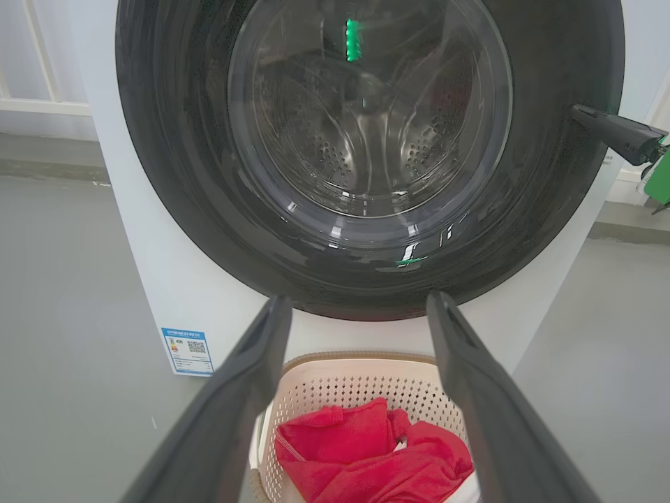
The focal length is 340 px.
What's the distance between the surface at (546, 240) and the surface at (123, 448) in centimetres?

67.5

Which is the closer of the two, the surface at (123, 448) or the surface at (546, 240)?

surface at (546, 240)

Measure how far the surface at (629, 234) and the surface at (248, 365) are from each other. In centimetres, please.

164.0

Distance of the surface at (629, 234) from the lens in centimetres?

121.0

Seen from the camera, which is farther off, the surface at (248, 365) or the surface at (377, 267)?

surface at (377, 267)

